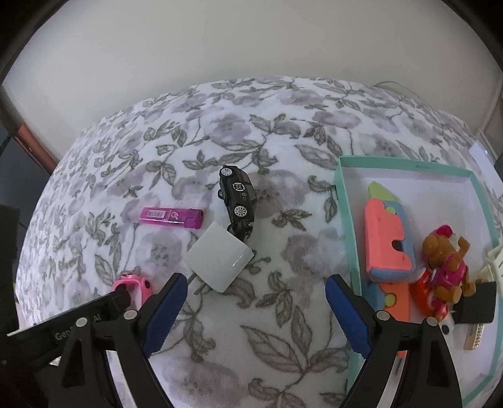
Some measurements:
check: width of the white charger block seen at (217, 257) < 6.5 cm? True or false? True
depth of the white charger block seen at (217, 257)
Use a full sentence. Along the camera's viewing axis, the white charger block seen at (217, 257) is 14.1 cm out.
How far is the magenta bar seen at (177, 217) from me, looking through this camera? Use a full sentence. The z-distance from the camera to the magenta bar seen at (177, 217) is 18.1 cm.
